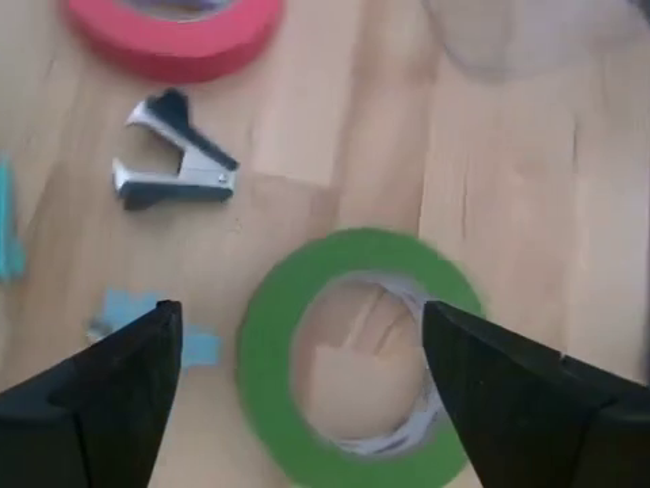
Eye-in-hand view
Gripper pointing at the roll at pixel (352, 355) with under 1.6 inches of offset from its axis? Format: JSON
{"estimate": false}
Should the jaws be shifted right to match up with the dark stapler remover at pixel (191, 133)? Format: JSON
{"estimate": false}
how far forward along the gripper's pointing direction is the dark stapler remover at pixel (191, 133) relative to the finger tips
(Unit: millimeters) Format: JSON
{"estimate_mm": 104}
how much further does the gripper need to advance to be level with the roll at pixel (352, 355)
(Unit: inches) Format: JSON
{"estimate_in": 3.5}
